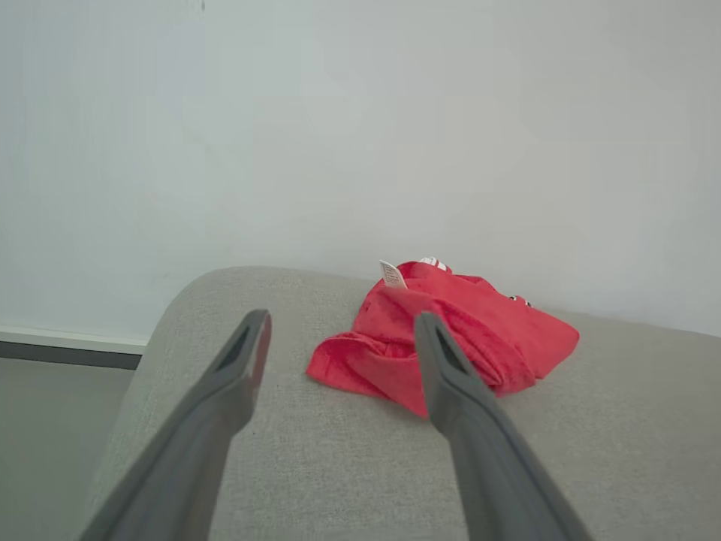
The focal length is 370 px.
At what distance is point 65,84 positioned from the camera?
44.4 cm

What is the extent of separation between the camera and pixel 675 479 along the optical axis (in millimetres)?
282

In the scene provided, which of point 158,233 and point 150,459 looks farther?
point 158,233

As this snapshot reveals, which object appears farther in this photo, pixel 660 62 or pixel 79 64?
pixel 660 62

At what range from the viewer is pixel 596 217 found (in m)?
0.67

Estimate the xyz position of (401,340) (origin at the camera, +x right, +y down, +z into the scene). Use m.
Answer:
(0.032, 0.056, 0.287)

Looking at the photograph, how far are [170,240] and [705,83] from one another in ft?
2.86

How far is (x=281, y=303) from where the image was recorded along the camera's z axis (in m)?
0.38

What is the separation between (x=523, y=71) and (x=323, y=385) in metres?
0.51

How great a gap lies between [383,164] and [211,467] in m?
0.54

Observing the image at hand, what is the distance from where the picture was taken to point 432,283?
334 mm

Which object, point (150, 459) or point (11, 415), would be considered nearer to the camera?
point (150, 459)

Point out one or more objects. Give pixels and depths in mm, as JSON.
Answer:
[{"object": "white tag", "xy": [393, 275], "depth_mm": 325}, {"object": "sofa", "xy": [319, 465], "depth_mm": 227}]

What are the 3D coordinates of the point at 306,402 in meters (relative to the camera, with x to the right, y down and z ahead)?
(-0.042, 0.100, 0.269)

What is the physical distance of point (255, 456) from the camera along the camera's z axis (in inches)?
8.91

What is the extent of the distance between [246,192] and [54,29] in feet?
0.93

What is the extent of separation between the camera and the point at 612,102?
1.876 ft

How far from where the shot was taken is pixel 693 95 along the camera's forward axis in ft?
1.92
